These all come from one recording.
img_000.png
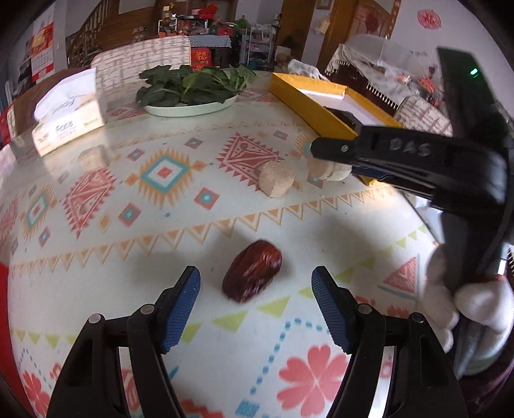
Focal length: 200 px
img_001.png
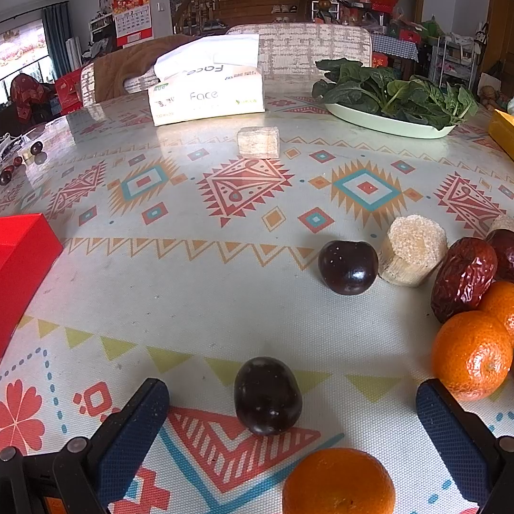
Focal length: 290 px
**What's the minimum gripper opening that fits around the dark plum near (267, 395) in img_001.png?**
2.3 centimetres

